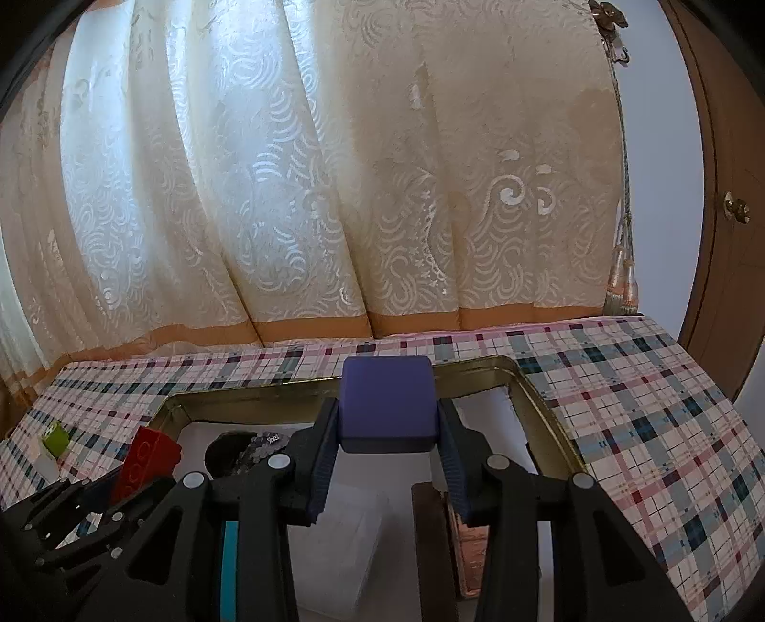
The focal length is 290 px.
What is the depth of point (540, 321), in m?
0.32
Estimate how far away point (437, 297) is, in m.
0.31
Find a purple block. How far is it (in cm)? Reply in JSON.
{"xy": [388, 413], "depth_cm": 10.9}
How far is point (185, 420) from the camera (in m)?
0.21
